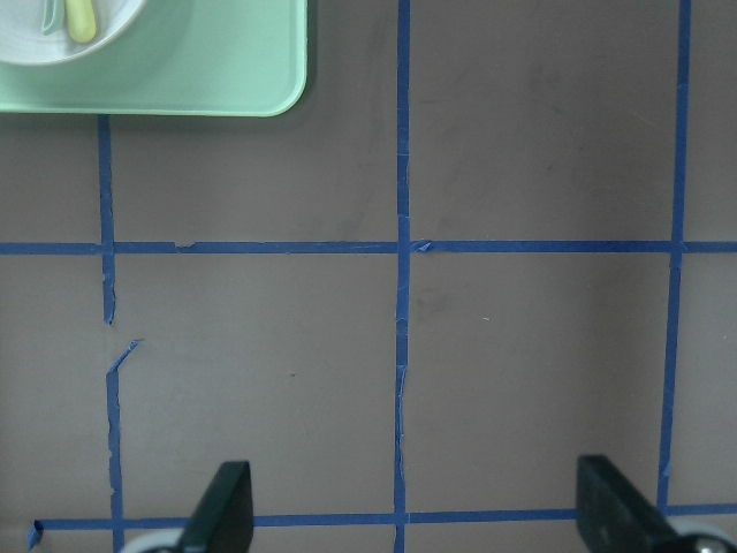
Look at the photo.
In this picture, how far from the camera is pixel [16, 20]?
16.5 inches
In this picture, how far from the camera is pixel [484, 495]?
18.6 inches
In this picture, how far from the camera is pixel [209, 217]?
17.4 inches
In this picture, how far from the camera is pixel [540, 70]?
17.4 inches
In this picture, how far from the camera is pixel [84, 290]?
17.4 inches
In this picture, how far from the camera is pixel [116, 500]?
18.0 inches
